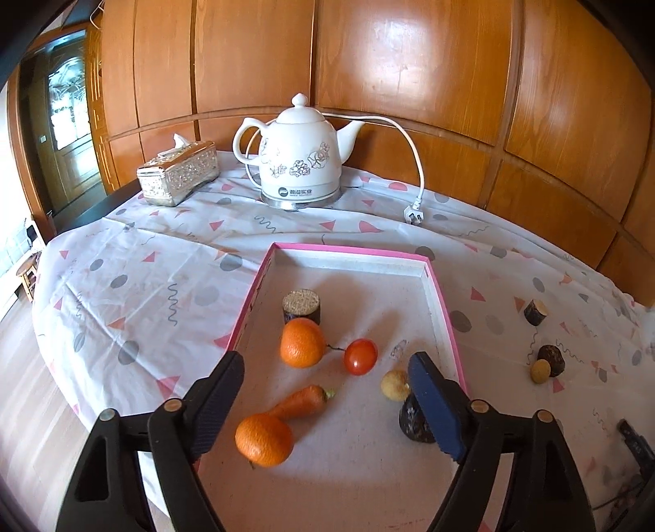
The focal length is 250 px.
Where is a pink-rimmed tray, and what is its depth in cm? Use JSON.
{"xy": [441, 313], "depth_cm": 22.8}
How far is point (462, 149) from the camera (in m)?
0.376
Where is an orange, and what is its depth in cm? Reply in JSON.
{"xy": [264, 440], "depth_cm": 13.0}
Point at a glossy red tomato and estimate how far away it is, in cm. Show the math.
Pixel: (360, 356)
Edge pixels: (343, 357), (378, 357)
Size in the image = 378 - 343 = 35 px
Real size ≈ 2.8 cm
Distance = focal length × real size / size in the image = 250 × 2.8 / 35 = 20.0 cm
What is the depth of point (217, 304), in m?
0.259
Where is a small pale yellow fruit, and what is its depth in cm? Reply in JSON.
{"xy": [394, 385], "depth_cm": 17.7}
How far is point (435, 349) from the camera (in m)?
0.223
